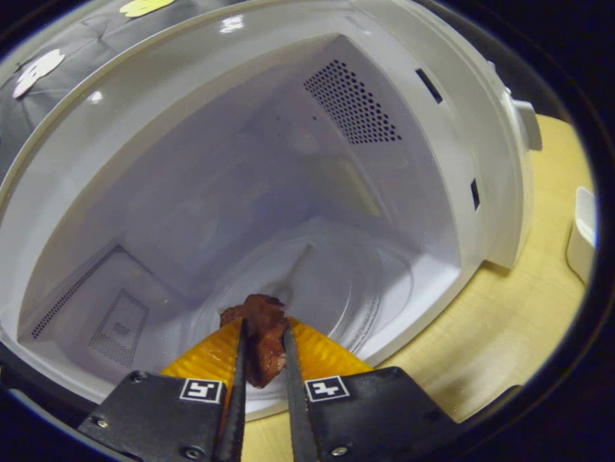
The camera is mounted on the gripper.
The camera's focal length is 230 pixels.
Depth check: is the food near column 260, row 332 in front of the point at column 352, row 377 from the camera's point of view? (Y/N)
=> N
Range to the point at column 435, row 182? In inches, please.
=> It's about 4.9 inches away.
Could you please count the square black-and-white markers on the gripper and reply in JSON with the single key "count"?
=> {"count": 2}
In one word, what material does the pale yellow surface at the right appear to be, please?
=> Wood
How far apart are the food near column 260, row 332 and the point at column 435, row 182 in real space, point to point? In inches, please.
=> roughly 6.0 inches
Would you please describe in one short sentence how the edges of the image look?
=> The corners of the image are dark, with a rounded, fisheye-like border.
